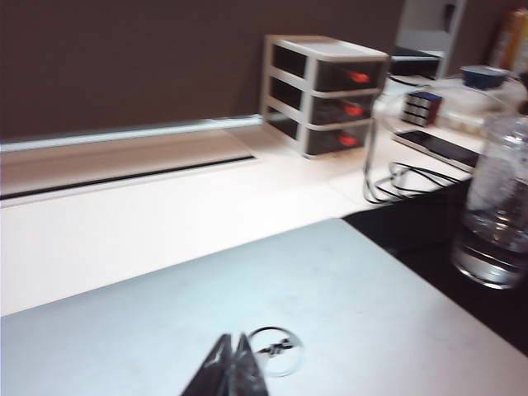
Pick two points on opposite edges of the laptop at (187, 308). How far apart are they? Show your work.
True size ≈ 32.7 cm
Opposite edges: (35, 308), (459, 308)
Apparent size = 459 − 35 = 424 px
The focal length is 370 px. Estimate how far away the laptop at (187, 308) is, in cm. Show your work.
Distance = focal length × true size ÷ apparent size = 370 × 32.7 ÷ 424 = 28.5 cm
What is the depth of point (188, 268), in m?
0.32
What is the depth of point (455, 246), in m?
0.39
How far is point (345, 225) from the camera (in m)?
0.40
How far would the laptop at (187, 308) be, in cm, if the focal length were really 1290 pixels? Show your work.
Distance = focal length × true size ÷ apparent size = 1290 × 32.7 ÷ 424 = 99.5 cm
